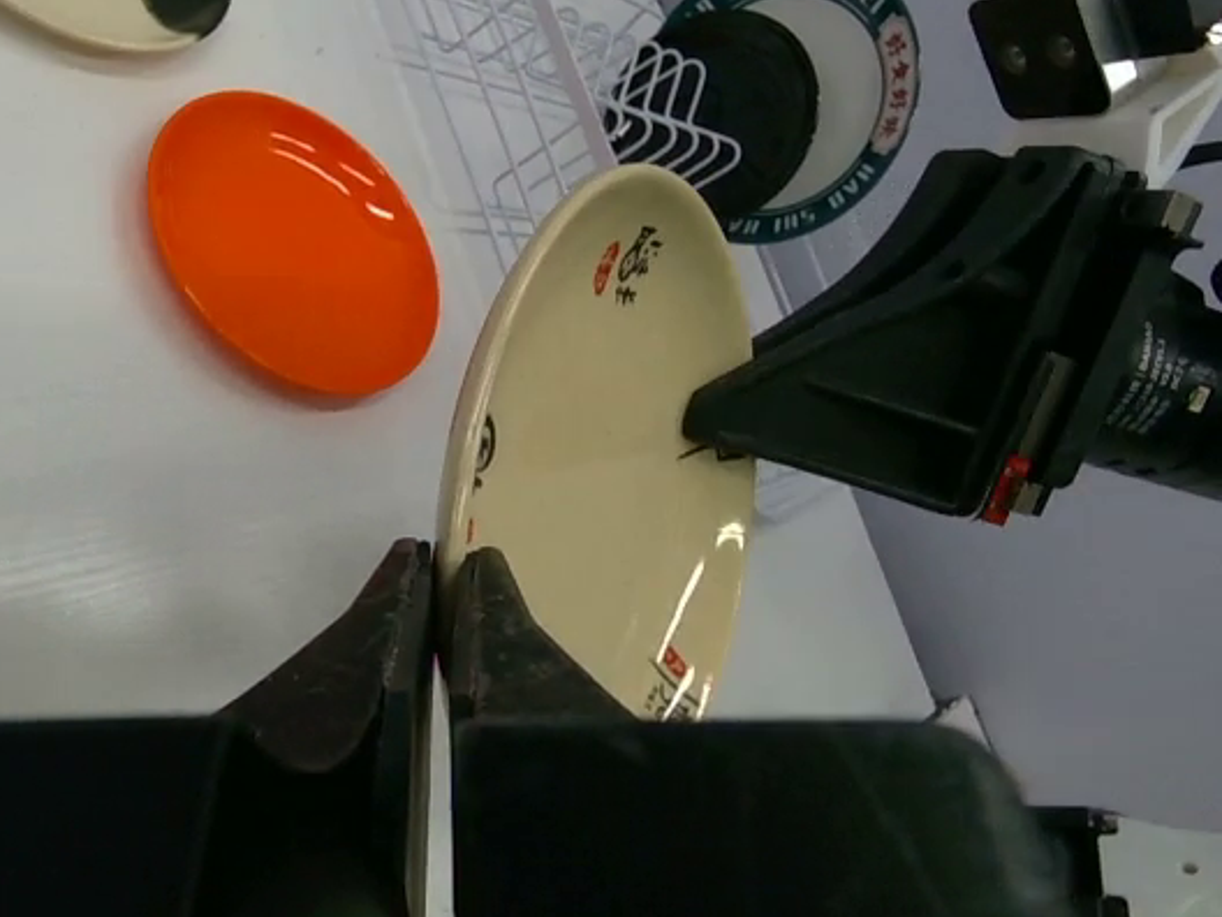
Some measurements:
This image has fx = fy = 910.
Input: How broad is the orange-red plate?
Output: About 0.147 metres.
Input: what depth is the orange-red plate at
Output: About 0.412 metres.
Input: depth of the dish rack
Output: About 0.610 metres.
